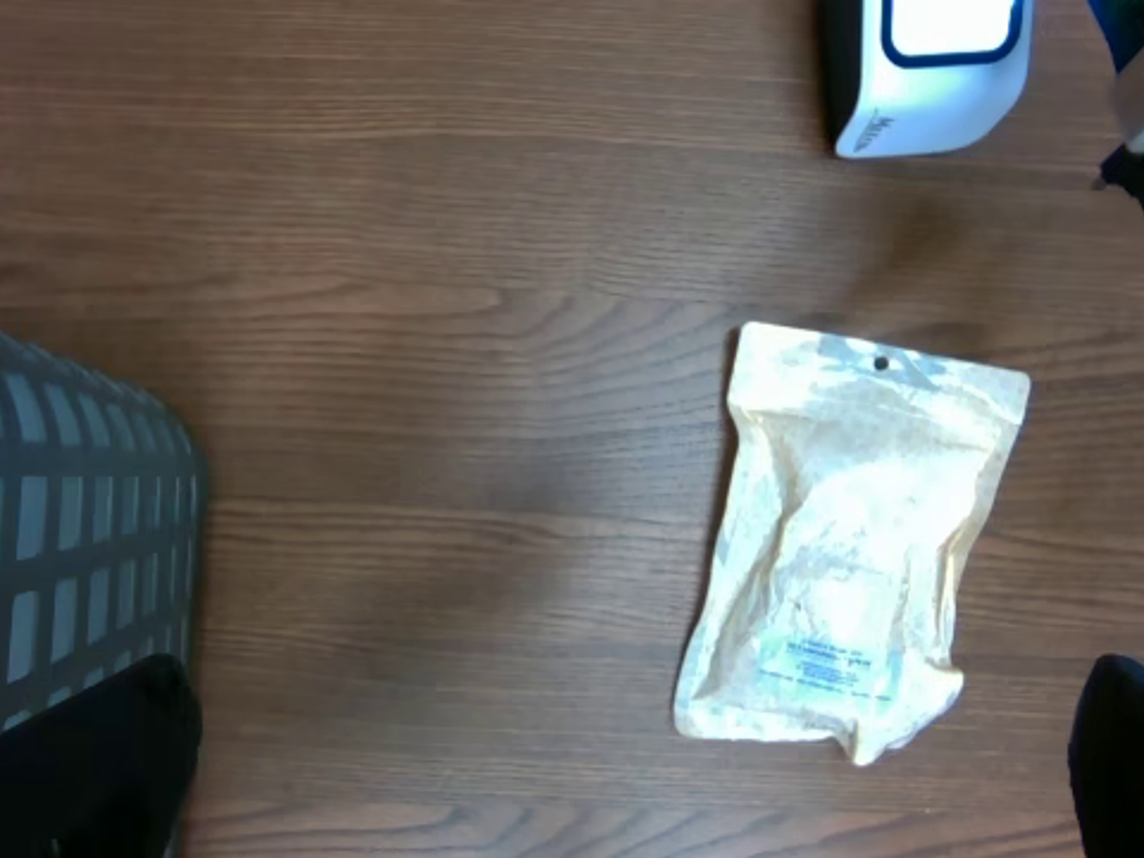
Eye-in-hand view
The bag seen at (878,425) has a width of 132 millimeters.
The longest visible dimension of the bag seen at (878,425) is 220 millimeters.
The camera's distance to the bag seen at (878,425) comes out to 422 millimeters.
